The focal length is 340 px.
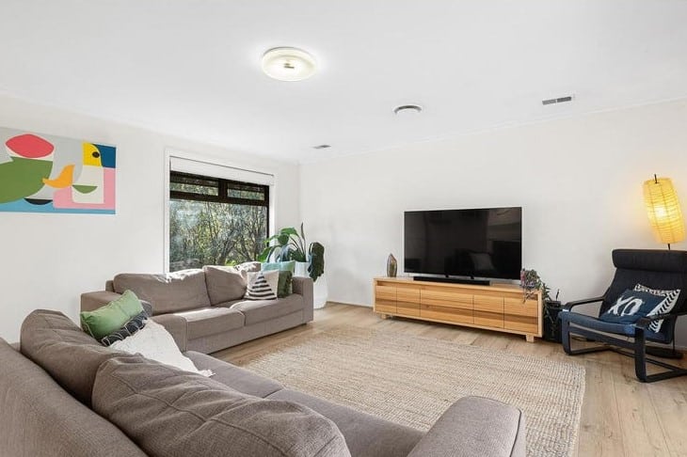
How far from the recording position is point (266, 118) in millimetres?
3768

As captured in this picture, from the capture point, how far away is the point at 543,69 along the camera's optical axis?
2.71 m

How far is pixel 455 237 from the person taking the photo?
167 inches

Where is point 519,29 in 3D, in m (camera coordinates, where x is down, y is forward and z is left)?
(-1.28, 2.18, -1.13)

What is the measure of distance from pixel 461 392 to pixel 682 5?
276cm

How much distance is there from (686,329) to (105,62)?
5.53 m

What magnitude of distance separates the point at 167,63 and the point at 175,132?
1816mm

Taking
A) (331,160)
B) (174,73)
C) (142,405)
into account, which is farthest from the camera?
(331,160)

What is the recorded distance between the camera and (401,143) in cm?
491

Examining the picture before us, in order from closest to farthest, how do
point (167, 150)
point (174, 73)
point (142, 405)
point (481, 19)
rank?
1. point (142, 405)
2. point (481, 19)
3. point (174, 73)
4. point (167, 150)

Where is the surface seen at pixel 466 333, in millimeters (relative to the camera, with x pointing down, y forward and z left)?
(1216, 3949, -1423)

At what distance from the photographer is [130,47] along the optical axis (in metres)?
2.36

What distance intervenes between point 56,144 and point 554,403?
480 centimetres

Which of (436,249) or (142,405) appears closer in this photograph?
(142,405)

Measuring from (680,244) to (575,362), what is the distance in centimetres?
160

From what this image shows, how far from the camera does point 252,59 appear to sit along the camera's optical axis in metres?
2.53

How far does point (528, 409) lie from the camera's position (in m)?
2.22

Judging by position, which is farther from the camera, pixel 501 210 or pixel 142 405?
pixel 501 210

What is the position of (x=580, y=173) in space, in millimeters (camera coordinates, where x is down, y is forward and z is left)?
(-605, 3742, -2599)

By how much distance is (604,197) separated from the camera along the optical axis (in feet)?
11.8

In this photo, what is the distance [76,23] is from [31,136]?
1.75m

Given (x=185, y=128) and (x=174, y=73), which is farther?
(x=185, y=128)

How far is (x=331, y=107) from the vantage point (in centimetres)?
349
